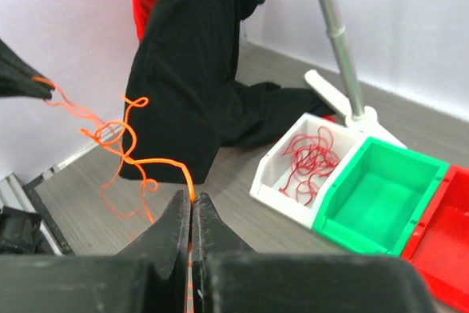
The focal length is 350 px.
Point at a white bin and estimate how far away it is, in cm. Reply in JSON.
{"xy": [272, 172], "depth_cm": 61.7}
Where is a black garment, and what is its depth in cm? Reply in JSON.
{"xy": [207, 112], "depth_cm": 57.0}
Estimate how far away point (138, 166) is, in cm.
52.5
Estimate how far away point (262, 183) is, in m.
0.598
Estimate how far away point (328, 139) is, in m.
0.618
